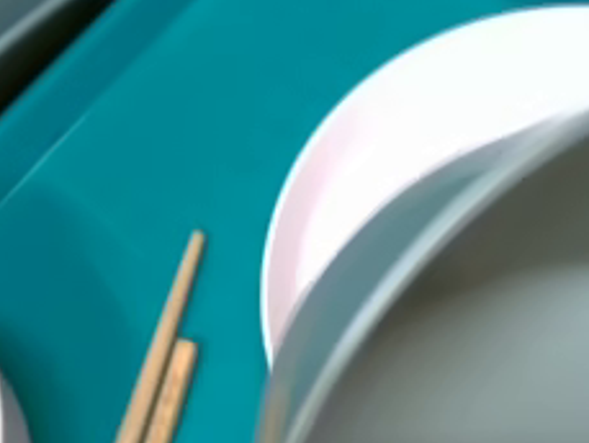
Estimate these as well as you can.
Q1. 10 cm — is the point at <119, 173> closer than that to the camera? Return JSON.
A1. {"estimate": false}

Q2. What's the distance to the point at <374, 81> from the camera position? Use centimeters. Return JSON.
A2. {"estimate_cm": 27.0}

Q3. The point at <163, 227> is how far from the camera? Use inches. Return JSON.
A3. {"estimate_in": 11.2}

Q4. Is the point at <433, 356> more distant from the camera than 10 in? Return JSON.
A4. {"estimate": false}

